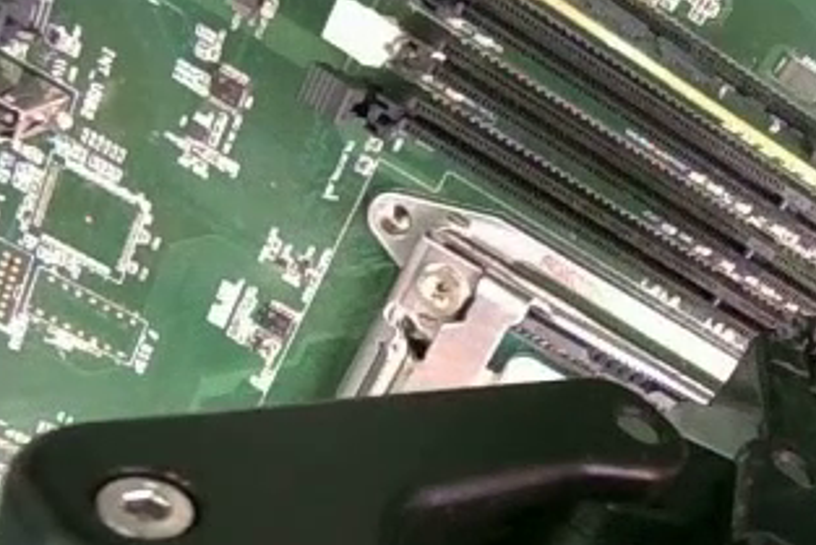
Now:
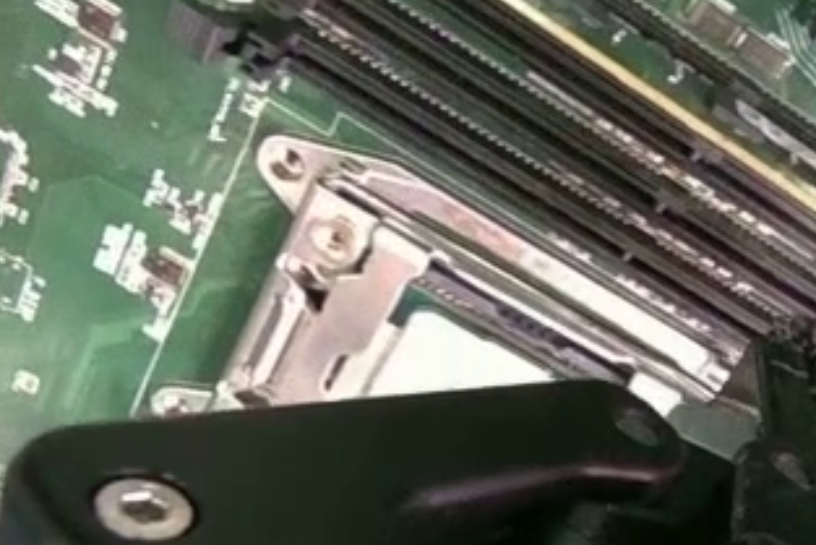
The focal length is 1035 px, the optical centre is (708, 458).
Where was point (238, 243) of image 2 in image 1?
[344, 296]
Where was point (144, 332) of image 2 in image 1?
[250, 382]
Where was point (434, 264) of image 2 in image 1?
[531, 312]
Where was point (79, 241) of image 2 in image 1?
[194, 296]
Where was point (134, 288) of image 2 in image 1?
[242, 340]
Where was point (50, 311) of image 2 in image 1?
[162, 364]
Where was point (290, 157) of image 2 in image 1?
[398, 213]
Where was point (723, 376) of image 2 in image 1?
hidden
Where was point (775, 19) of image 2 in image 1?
out of view
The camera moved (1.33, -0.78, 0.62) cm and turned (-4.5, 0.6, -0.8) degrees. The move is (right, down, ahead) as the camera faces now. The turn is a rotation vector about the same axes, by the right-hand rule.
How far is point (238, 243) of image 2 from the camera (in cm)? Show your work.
Same point in image 1: (344, 296)
Lens distortion: small
With the camera's turn undone = (344, 296) rotated by (4.5, -0.6, 0.8) degrees = (329, 205)
Disparity in x = 329 − 238 = 91 px
Pixels from centre = 329 − 708 = -379 px
Depth = (focal length × move right − pixels from centre × move ahead) ÷ disparity = (1035 × 1.33 − (-379) × 0.62) ÷ 91 = (1376.55 − (-234.98)) ÷ 91 = 1611.53 ÷ 91 = 17.7 cm
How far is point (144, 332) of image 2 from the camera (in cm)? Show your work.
Same point in image 1: (250, 382)
Lens distortion: small
With the camera's turn undone = (250, 382) rotated by (4.5, -0.6, 0.8) degrees = (234, 292)
Disparity in x = 234 − 144 = 90 px
Pixels from centre = 234 − 708 = -474 px
Depth = (focal length × move right − pixels from centre × move ahead) ÷ disparity = (1035 × 1.33 − (-474) × 0.62) ÷ 90 = (1376.55 − (-293.88)) ÷ 90 = 1670.43 ÷ 90 = 18.6 cm
